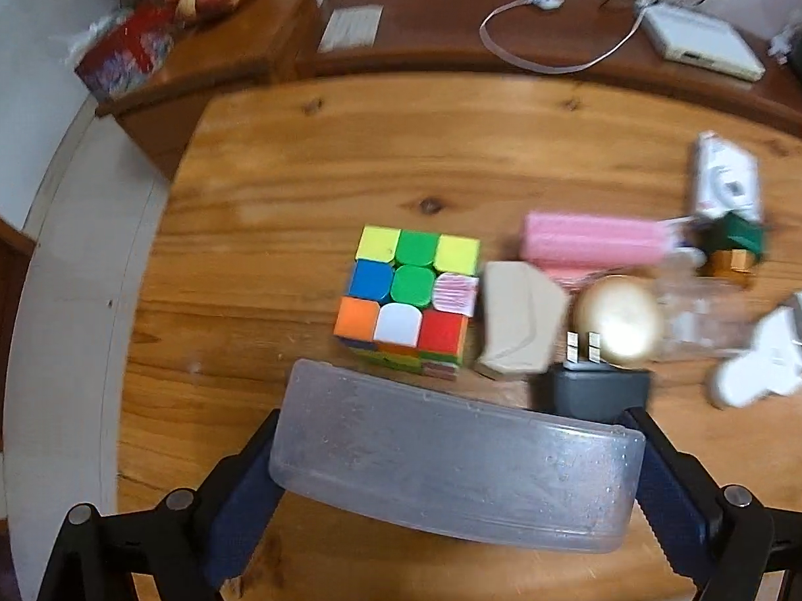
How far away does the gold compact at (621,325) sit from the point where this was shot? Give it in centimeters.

Depth: 20.4 cm.

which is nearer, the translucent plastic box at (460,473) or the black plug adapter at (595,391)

The translucent plastic box is nearer the lens.

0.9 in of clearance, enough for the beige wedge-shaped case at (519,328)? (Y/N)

N

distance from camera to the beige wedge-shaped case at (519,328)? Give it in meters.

It's 0.196 m away.

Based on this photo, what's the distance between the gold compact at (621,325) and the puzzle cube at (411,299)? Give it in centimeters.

Close to 11.4 cm.

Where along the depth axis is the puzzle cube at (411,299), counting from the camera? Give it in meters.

I'd estimate 0.169 m.

